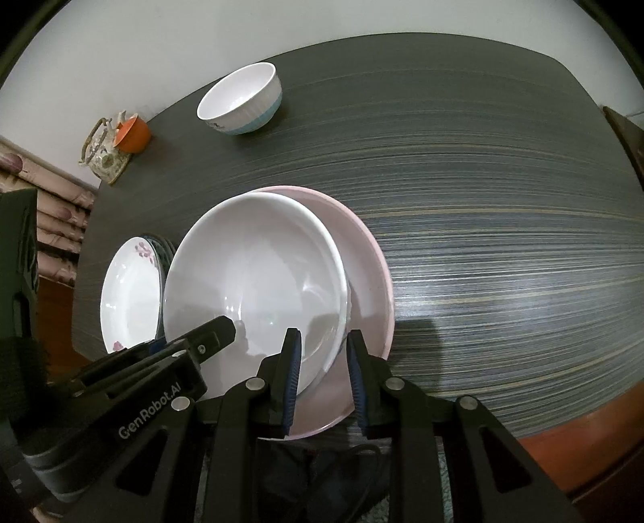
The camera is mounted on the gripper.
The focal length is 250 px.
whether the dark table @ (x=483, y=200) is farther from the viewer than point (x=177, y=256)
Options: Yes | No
Yes
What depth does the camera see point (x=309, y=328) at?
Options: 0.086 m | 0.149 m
0.149 m
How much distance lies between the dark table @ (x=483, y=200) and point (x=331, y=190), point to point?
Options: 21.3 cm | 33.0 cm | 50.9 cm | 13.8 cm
13.8 cm
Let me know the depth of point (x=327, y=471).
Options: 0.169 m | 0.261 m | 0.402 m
0.169 m
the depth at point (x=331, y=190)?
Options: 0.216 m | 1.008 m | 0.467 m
0.216 m
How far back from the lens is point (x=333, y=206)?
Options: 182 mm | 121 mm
121 mm
